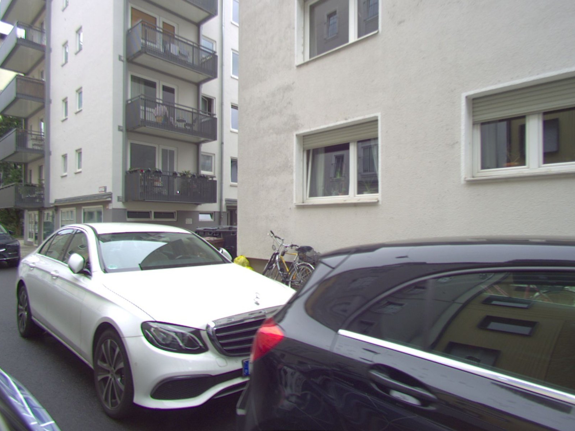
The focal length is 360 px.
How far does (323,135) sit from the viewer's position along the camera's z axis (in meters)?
7.13

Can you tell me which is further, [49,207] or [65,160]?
[49,207]

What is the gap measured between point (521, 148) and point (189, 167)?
14397mm

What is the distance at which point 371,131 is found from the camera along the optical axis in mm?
6359

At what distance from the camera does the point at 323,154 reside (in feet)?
25.0

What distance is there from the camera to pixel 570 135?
45.3 ft

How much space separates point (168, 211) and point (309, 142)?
34.4 feet

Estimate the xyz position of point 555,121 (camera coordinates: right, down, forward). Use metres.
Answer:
(5.13, -1.74, 6.65)

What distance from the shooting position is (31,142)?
67.3 feet

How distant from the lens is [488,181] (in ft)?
15.8

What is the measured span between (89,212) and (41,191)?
20.9 ft

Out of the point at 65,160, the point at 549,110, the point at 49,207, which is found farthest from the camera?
the point at 49,207

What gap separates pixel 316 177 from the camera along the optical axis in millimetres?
7793

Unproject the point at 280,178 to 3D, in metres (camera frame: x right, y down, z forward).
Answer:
(-0.16, -0.77, 7.70)

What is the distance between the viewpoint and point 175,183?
16384mm

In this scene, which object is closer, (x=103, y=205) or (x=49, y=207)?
(x=103, y=205)

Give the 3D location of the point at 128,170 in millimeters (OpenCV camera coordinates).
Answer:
(-6473, -1781, 14880)

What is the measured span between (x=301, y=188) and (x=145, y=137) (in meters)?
10.4

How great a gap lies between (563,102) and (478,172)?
1.27 metres

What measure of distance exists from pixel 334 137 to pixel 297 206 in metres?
1.53

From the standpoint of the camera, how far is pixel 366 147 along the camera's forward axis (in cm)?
986

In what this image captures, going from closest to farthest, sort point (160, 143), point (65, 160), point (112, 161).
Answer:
point (112, 161) < point (160, 143) < point (65, 160)

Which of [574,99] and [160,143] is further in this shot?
[160,143]
